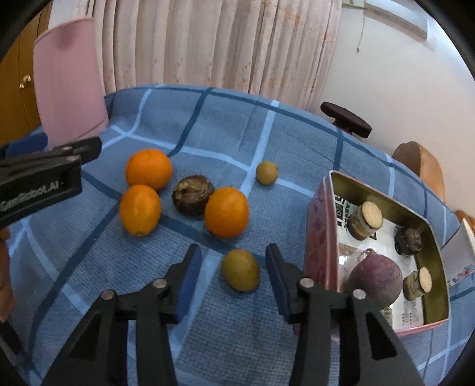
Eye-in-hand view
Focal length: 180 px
What is the Euclidean distance between the blue checked cloth at (207, 124) and the pink tin at (319, 237), in cm? Return JSON. -> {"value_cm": 19.9}
Grasp planning: width of the small yellow-green fruit, in cm? Return JSON. -> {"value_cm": 2.7}
closer to camera: the pink tin or the blue checked cloth? Return JSON. -> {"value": "pink tin"}
